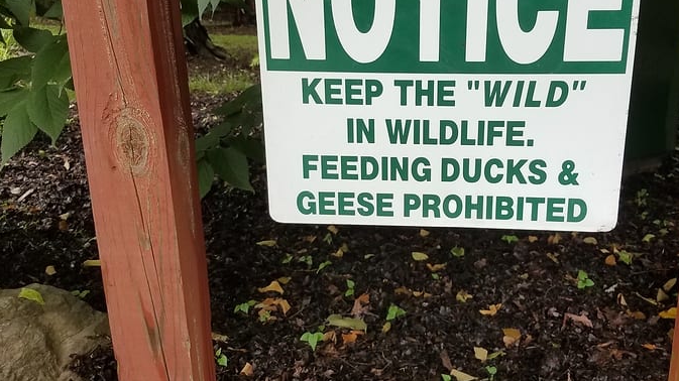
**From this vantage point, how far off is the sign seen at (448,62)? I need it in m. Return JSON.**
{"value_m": 1.039}

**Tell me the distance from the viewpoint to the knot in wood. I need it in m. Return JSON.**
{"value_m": 1.067}

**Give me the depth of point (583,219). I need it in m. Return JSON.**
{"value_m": 1.080}

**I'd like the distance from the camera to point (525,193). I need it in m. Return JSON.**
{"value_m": 1.080}

